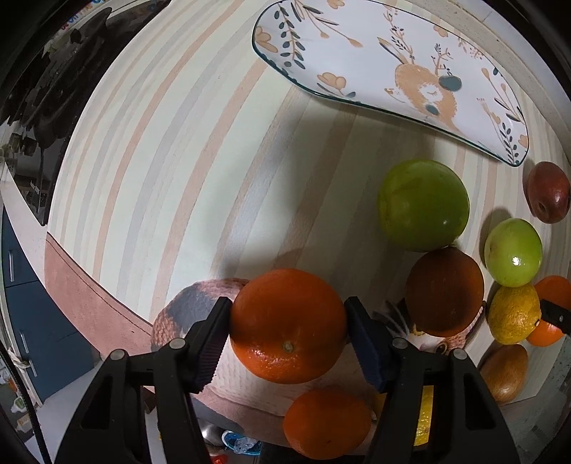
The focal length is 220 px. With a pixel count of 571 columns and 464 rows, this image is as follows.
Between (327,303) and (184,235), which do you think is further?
(184,235)

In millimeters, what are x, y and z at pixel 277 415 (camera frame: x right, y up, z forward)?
(-8, -145, 142)

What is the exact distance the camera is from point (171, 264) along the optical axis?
14.1 centimetres

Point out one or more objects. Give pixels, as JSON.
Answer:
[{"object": "lemon", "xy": [514, 312]}, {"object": "patterned plate", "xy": [375, 57]}, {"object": "brown fruit", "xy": [507, 371]}]

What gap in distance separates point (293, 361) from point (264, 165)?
4.50 inches

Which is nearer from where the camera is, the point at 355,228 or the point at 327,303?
the point at 327,303

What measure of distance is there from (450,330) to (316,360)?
80 millimetres

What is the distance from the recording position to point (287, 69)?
107mm

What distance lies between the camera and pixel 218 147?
5.35 inches

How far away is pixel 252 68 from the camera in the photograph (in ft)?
0.433

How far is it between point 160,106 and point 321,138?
13.9 centimetres

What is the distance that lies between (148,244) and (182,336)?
0.243ft

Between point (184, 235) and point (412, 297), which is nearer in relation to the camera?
point (412, 297)

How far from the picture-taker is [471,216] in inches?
5.02

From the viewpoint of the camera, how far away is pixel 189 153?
13.7 cm

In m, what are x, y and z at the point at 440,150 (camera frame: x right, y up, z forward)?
(0.118, 0.071, 0.127)

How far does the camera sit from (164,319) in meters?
0.143

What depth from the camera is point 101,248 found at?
0.476 ft
